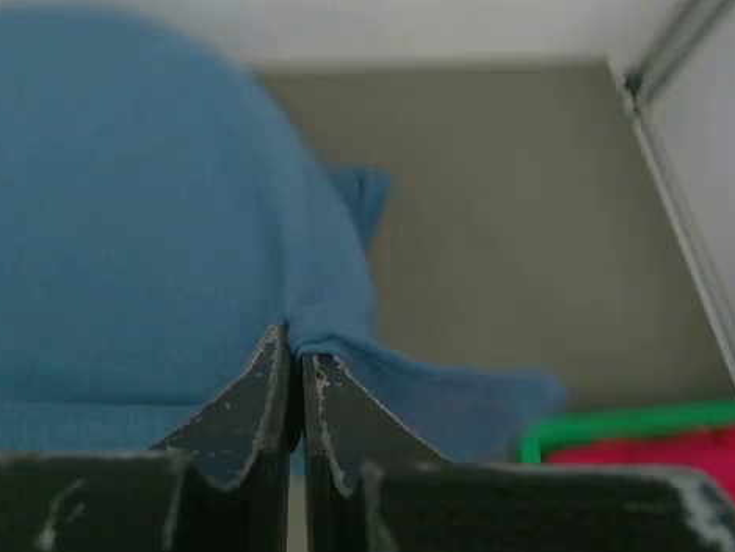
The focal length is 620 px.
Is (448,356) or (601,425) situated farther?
(448,356)

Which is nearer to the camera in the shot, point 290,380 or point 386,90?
point 290,380

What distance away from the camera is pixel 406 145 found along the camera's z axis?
542 millimetres

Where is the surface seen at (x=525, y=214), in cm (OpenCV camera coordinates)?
(13.3, -5.3, 53.1)

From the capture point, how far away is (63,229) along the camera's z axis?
37.1 centimetres

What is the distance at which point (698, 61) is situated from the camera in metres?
0.585

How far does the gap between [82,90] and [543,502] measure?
0.478 metres

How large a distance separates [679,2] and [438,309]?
36.9 centimetres

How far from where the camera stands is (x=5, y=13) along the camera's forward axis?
45.2cm

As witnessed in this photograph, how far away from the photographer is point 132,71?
44.2cm

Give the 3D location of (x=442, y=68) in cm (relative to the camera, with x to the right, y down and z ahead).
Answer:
(7.1, -19.8, 58.6)

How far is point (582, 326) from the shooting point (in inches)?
19.51

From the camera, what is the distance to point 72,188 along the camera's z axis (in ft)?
1.279

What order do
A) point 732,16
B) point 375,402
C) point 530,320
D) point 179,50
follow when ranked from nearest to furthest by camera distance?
point 375,402
point 179,50
point 530,320
point 732,16

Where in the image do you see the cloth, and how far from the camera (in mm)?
(47,220), 375 mm

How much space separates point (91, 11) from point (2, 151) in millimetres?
140

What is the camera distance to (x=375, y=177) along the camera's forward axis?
508 millimetres

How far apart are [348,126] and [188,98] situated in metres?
0.156
